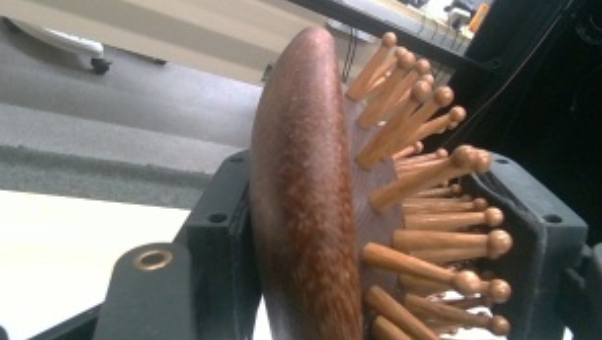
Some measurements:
I'd like the distance from the camera to the point at (513, 90).
Answer: about 1.26 m
How far does the point at (191, 136) lie from the point of view of this shot?
Answer: about 1.62 m
Which of the point at (337, 207) or the point at (580, 59) is the shorter distance from the camera?
Answer: the point at (337, 207)
I'd like the distance from the camera to the point at (59, 175).
Answer: about 1.20 m
Distance between the point at (59, 175) and the point at (580, 59) please
Answer: about 1.51 m
What depth would a depth sensor at the camera report for the point at (465, 88)?
Answer: about 1.28 m
